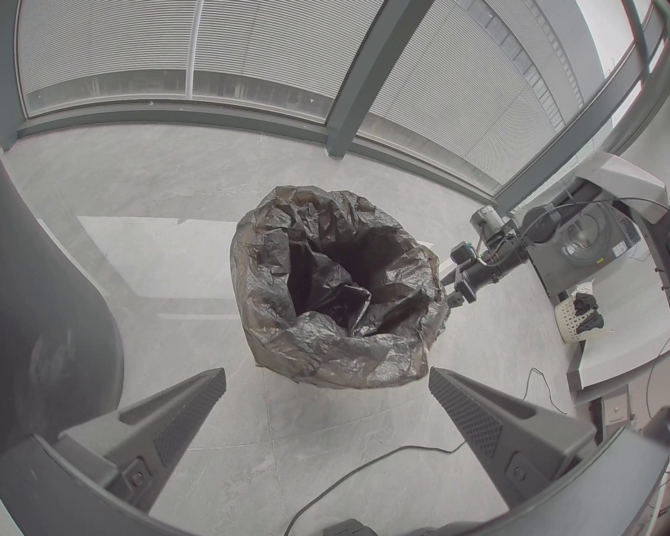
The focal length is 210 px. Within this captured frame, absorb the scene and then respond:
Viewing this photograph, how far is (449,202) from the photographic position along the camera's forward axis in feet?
3.462

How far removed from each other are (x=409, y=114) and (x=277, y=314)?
1.031 meters

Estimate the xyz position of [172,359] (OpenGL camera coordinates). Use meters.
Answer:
(-0.274, -0.156, -0.288)

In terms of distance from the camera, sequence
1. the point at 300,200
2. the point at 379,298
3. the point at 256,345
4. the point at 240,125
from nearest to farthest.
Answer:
the point at 256,345, the point at 300,200, the point at 379,298, the point at 240,125

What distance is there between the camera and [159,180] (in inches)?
16.90

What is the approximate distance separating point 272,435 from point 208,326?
22.2cm

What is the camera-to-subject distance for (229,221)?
18.27 inches

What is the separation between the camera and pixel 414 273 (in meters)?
0.273

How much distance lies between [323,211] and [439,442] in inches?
22.81

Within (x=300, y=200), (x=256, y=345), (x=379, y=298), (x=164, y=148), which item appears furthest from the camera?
(x=164, y=148)

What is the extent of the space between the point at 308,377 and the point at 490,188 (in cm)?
183.7

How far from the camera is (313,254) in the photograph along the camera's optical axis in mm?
233

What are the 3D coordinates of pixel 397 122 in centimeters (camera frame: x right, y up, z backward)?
(28.6, 65.4, -83.2)

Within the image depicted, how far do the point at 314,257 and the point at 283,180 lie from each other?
0.474 m

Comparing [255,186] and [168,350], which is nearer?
[168,350]

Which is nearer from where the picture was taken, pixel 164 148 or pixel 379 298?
pixel 379 298

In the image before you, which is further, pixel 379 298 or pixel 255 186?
pixel 255 186

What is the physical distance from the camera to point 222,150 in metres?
0.572

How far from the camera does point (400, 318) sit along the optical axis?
257 millimetres

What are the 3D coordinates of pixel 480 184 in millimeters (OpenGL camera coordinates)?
(1046, 594, -1305)

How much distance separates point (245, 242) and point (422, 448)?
21.76 inches

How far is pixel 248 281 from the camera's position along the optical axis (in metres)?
0.161

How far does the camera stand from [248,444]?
0.274m
